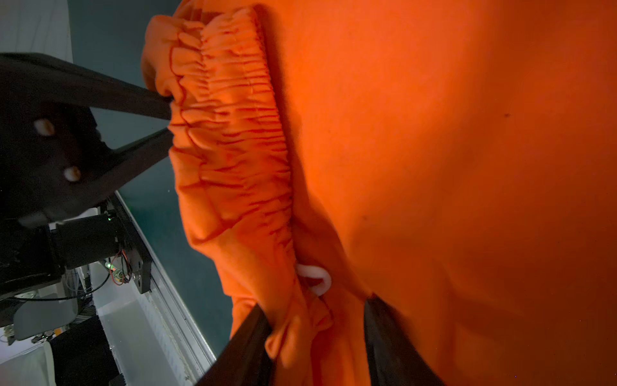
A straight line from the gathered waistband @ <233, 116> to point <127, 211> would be 0.32 metres long.
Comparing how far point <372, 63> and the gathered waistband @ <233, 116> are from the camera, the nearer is point <372, 63>.
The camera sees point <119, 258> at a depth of 0.33 metres.
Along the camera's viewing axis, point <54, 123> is 0.10 metres out.
